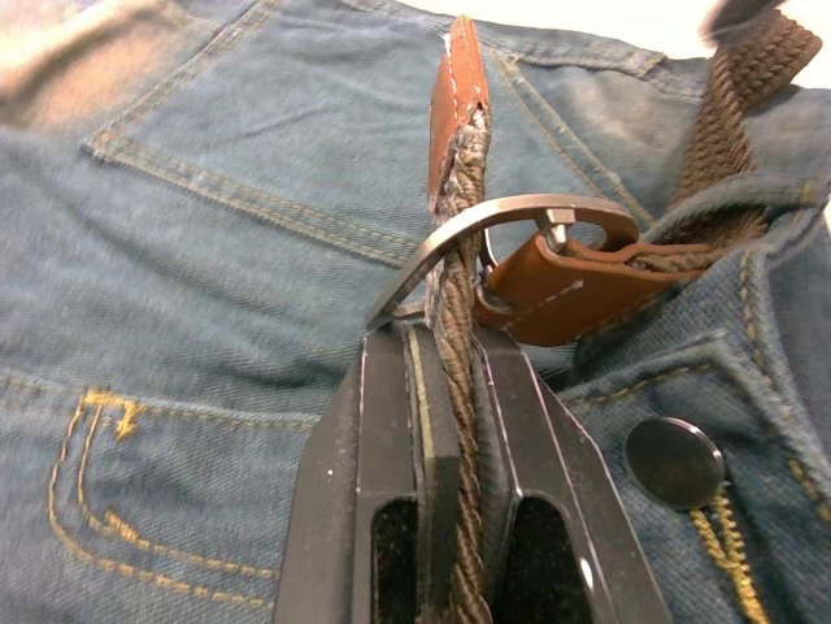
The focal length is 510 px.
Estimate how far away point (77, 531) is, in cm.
11.6
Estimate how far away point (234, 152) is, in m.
0.20
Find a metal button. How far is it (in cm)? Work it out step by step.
Position in the image: (673, 460)
Edge pixels: (646, 490), (703, 433)
Size in pixels = sqrt((703 - 646)^2 + (490 - 433)^2) = 81 px
Real size: about 1.3 cm
Depth = focal length * real size / size in pixels = 510 * 1.3 / 81 = 8.2 cm
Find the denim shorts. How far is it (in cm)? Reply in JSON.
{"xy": [209, 220], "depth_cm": 17.7}
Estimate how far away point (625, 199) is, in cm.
18.4
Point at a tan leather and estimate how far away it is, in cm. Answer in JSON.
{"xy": [558, 298], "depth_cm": 8.9}
